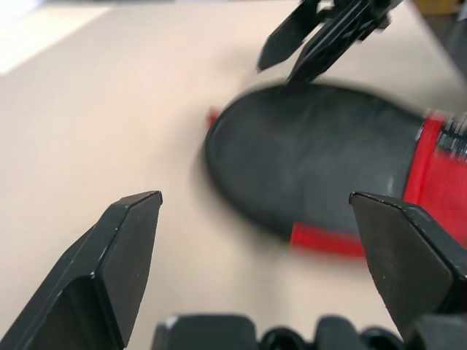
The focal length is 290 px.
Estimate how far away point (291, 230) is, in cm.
17.0
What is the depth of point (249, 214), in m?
0.184
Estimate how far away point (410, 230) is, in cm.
7.0
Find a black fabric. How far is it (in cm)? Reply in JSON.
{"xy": [290, 149], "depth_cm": 21.0}
